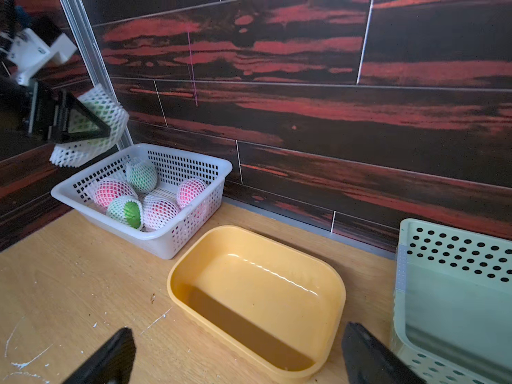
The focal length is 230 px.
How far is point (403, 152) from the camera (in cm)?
34.9
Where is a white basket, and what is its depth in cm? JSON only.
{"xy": [157, 237], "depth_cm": 37.7}
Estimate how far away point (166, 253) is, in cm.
44.8
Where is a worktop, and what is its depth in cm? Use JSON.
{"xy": [42, 305], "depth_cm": 42.2}
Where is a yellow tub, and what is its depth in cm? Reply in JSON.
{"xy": [257, 298], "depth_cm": 38.1}
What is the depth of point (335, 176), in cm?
43.0
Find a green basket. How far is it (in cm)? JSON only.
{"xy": [474, 251], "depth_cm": 34.5}
